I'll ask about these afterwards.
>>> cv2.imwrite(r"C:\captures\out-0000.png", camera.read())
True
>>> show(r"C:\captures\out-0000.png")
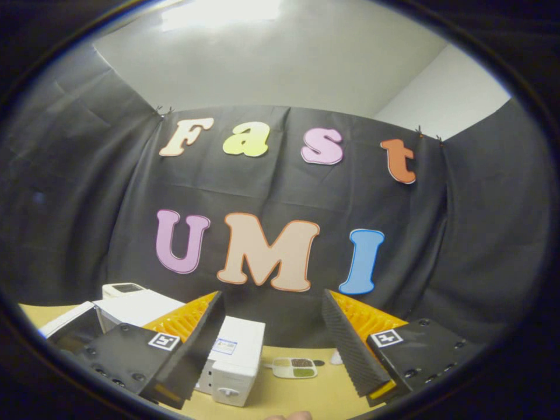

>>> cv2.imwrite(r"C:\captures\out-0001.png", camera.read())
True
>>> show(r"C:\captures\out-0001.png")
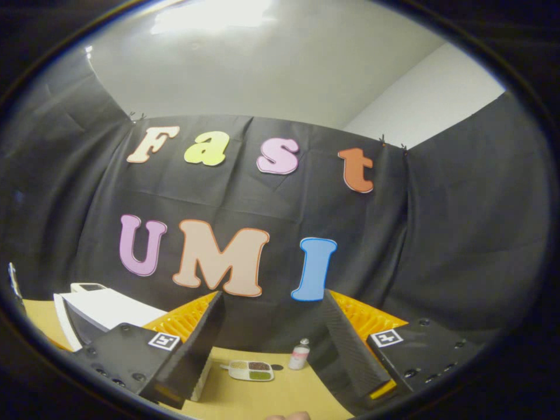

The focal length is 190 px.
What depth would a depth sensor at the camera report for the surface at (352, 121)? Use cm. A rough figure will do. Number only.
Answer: 169
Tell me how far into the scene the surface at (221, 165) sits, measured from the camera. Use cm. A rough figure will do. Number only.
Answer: 83
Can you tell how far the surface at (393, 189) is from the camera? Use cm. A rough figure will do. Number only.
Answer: 87
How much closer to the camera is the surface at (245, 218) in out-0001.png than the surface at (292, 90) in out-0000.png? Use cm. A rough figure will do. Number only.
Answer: 73
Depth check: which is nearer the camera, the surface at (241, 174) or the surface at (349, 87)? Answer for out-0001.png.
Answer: surface at (241, 174)
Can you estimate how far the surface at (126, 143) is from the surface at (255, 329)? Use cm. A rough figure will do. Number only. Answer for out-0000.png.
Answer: 120
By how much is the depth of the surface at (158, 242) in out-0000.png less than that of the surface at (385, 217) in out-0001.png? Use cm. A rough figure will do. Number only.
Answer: 12
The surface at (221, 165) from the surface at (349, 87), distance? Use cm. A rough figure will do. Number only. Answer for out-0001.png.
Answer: 137
